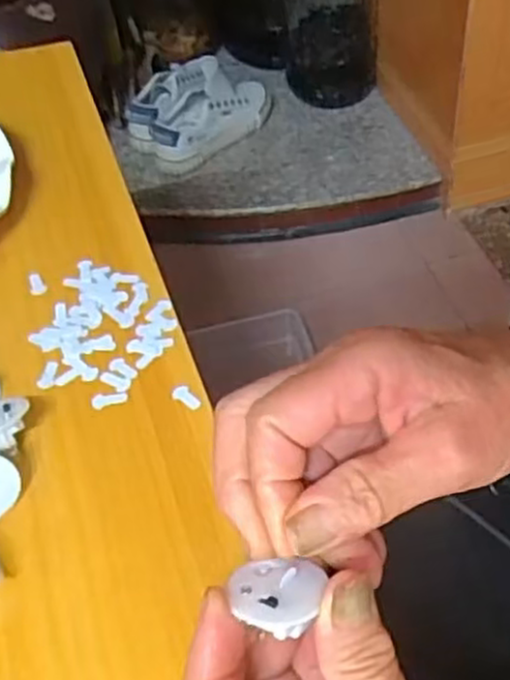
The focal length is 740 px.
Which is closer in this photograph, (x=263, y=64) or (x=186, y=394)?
(x=186, y=394)

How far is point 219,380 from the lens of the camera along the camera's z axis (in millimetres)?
1023

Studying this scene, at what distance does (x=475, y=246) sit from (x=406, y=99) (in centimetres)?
40.1

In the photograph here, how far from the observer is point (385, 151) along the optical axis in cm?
124.5

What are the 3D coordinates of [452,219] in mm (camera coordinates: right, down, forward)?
(332, -202, 1198)

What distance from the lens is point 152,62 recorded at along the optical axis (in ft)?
4.537

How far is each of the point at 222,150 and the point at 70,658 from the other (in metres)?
1.043

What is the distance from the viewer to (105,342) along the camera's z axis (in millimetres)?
419

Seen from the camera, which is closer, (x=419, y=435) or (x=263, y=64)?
(x=419, y=435)

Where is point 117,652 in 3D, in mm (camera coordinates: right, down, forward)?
(-52, 125, 312)

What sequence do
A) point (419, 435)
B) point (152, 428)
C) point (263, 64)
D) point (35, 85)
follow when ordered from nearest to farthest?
point (419, 435) → point (152, 428) → point (35, 85) → point (263, 64)

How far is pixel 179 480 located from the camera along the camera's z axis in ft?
1.185

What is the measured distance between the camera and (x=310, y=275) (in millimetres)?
1243

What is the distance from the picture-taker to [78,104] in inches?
22.82

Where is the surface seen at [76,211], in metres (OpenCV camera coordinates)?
(-0.107, -0.081, 0.499)

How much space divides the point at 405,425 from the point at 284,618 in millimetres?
71

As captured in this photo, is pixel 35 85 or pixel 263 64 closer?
pixel 35 85

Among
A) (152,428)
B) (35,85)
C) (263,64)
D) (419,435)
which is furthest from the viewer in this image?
(263,64)

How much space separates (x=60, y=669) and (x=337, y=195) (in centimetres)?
95.3

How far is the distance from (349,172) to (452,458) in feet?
3.365

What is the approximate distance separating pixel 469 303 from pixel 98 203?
791mm

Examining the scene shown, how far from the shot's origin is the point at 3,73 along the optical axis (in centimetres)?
59.1

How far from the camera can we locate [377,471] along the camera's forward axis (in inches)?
9.37
